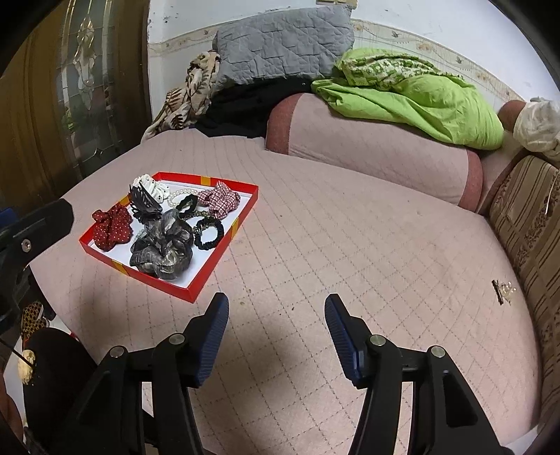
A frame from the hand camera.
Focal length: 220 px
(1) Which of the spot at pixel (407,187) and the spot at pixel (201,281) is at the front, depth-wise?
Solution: The spot at pixel (201,281)
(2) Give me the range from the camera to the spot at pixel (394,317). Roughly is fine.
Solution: About 25 cm
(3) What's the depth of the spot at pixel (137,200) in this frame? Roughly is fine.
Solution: About 34 cm
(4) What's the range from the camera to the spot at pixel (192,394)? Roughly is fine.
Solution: About 17 cm
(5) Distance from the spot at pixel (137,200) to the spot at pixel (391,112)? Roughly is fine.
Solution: About 70 cm
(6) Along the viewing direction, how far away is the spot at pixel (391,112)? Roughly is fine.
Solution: About 49 cm
